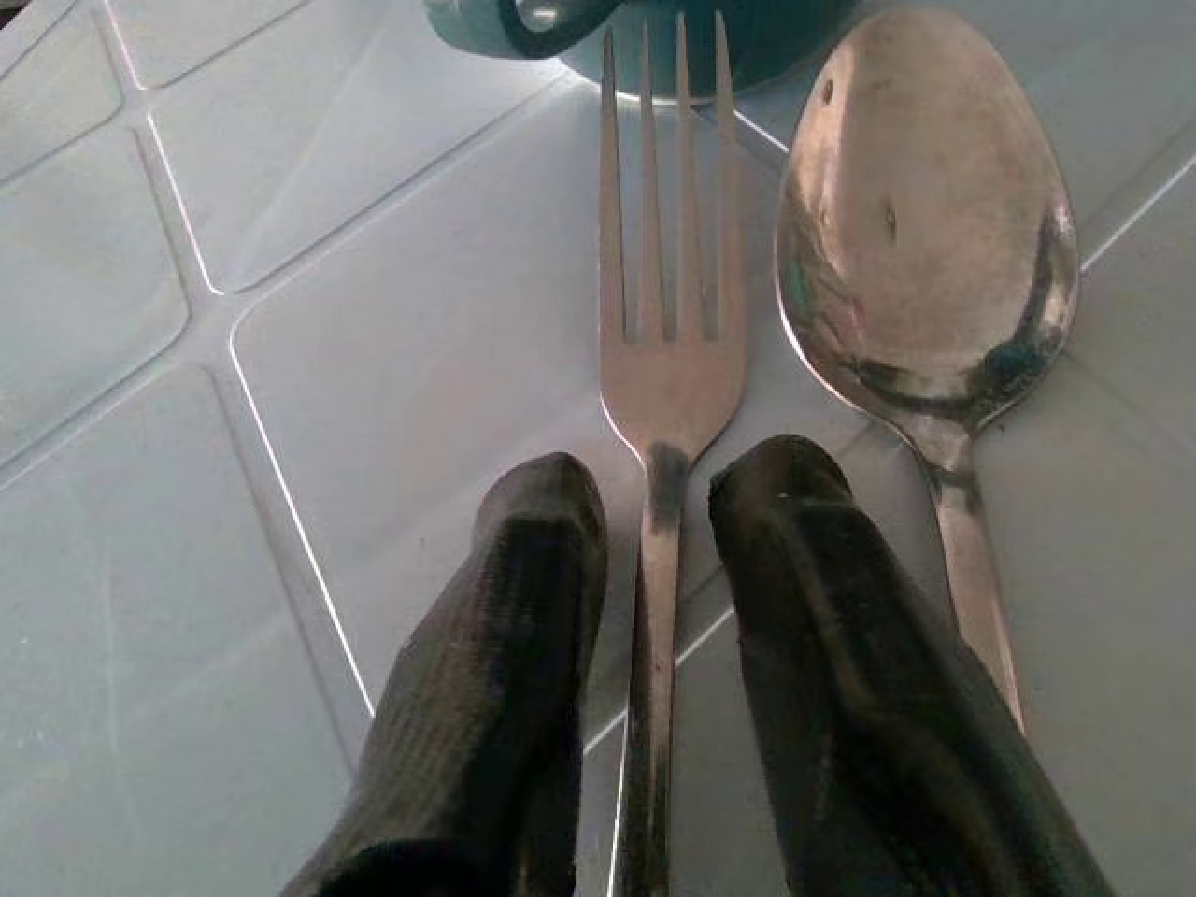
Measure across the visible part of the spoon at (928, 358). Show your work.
True span ≈ 3.4 cm
Edge pixels: (791, 341), (1039, 373)
Apparent span = √((1039 - 791)² + (373 - 341)²) = 250 px
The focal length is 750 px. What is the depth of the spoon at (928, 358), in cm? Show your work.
Depth = focal length × true span / apparent span = 750 × 3.4 / 250 = 10.2 cm
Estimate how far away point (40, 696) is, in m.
0.11
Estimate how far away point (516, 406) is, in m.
0.12
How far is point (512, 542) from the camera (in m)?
0.07
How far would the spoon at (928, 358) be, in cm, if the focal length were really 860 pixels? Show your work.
Depth = focal length × true span / apparent span = 860 × 3.4 / 250 = 11.7 cm
